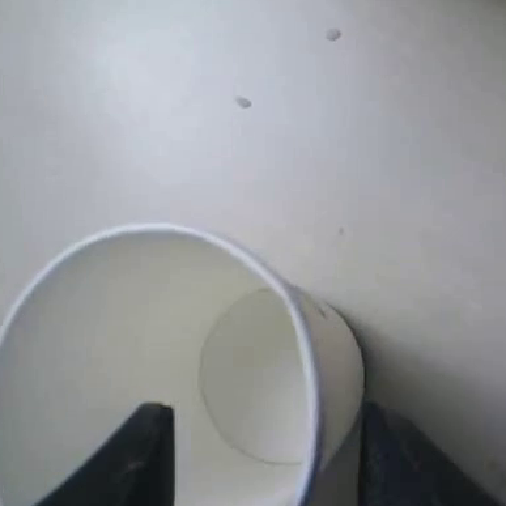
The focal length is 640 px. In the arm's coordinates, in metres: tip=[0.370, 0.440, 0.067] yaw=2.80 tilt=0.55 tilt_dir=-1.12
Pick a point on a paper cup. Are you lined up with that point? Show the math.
Paper cup: pixel (119, 344)
Going straight down, the gripper lands at: (366, 393)
Offset right in the picture: about -0.051 m
Offset up in the picture: about 0.016 m
Picture right, in the arm's axes = (cos(yaw), sin(yaw)) = (cos(2.80), sin(2.80)) = (-0.942, 0.335)
Picture up, in the arm's axes = (-sin(yaw), cos(yaw)) = (-0.335, -0.942)
Move = offset right * picture right + offset up * picture up = -0.051 * (-0.942, 0.335) + 0.016 * (-0.335, -0.942) = (0.043, -0.032) m
Goal = tip + move = (0.370, 0.440) + (0.043, -0.032) = (0.413, 0.408) m
Distance to move = sqrt(0.043^2 + (-0.032)^2) = 0.054 m
Lined up (within 0.02 m)? 0.054 >= 0.02, so no
